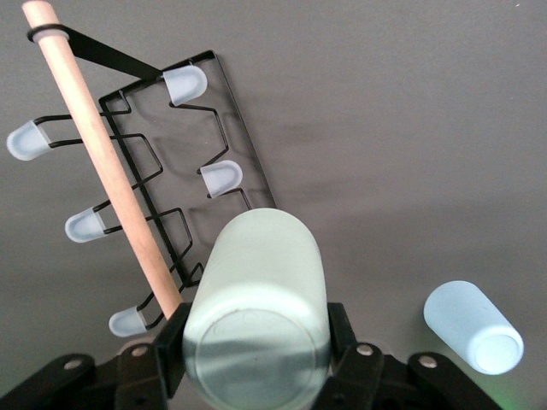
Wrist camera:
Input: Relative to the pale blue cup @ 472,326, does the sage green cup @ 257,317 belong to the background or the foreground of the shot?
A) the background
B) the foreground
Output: B
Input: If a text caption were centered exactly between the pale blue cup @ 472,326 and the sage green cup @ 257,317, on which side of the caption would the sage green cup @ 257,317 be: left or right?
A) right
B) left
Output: B
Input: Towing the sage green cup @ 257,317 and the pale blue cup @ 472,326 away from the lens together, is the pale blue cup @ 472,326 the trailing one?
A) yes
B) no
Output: B
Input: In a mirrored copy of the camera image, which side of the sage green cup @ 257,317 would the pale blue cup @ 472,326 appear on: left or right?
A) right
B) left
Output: B
